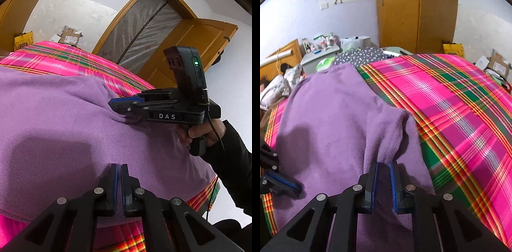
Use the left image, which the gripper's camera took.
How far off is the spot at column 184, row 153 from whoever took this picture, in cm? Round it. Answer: 23 cm.
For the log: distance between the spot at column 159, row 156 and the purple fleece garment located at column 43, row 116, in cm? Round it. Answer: 17 cm.
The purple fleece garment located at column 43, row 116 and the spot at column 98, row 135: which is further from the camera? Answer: The spot at column 98, row 135.
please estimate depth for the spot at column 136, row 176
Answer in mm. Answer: 131 mm.
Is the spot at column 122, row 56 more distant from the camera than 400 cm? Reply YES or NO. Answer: NO.
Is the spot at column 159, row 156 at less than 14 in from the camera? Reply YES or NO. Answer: YES.
